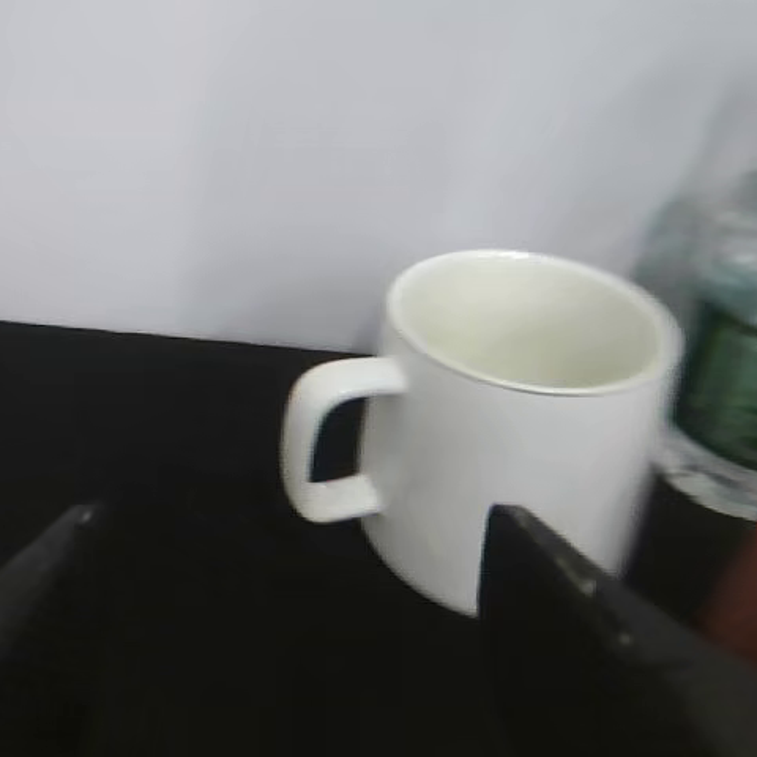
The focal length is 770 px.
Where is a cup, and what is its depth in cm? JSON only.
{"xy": [516, 387], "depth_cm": 19.2}
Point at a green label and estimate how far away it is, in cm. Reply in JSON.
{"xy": [729, 393], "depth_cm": 25.5}
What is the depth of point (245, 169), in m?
0.312
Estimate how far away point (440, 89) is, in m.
0.280
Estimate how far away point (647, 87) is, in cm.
26.9
